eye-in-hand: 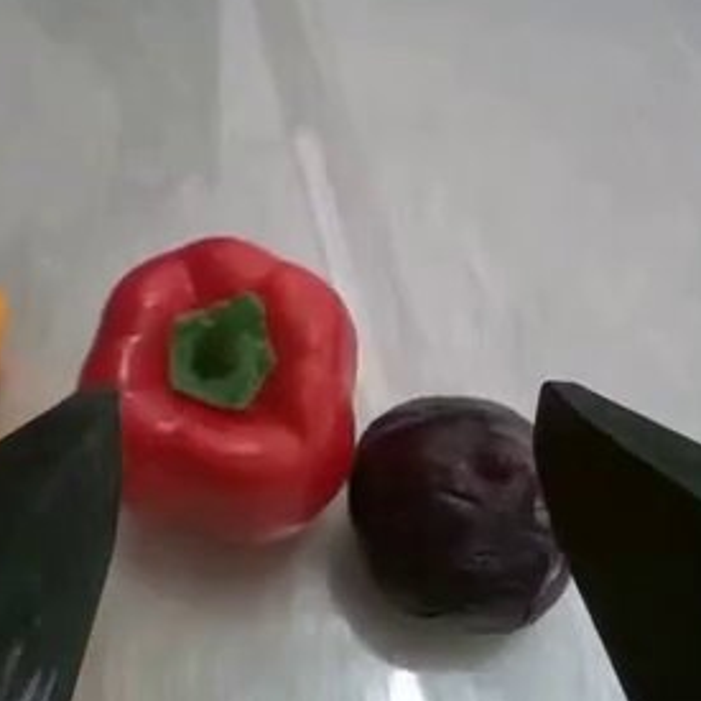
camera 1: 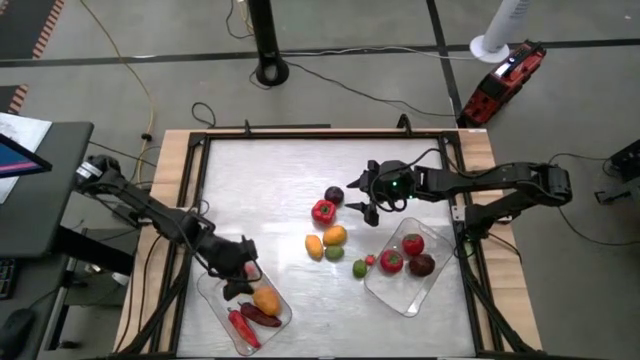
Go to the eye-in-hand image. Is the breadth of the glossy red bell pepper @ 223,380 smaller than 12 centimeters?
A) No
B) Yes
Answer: B
